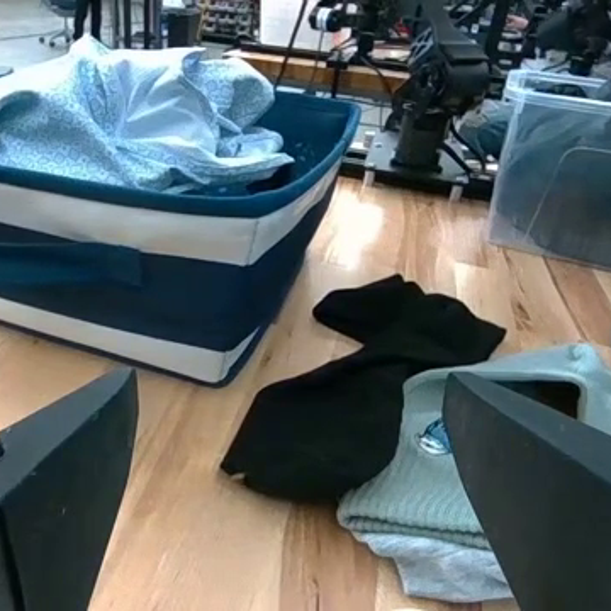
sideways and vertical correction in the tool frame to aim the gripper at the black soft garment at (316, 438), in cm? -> The gripper should go 2.7 centimeters right and 10.4 centimeters down.
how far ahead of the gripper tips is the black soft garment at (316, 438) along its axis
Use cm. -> Close to 14.9 centimeters.
